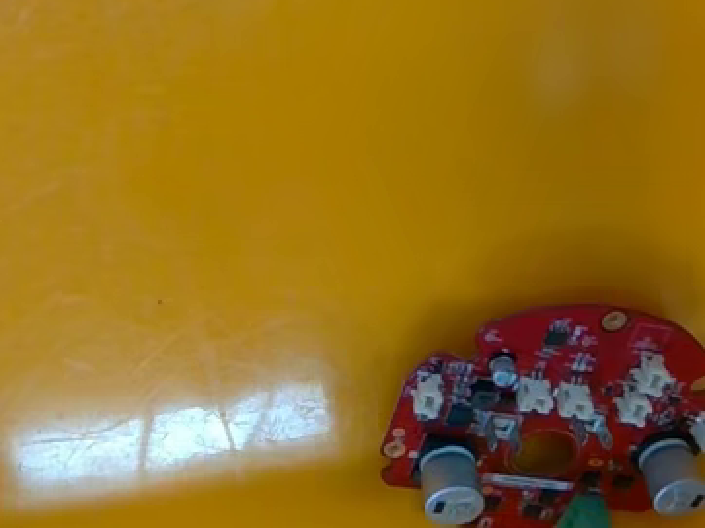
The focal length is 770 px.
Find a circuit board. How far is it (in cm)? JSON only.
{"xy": [540, 410], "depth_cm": 19.6}
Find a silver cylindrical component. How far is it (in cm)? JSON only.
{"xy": [448, 484], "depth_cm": 19.8}
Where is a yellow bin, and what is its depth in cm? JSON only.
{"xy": [238, 59], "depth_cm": 16.8}
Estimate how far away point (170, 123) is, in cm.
17.3
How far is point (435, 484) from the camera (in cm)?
19.9
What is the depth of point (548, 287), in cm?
20.1
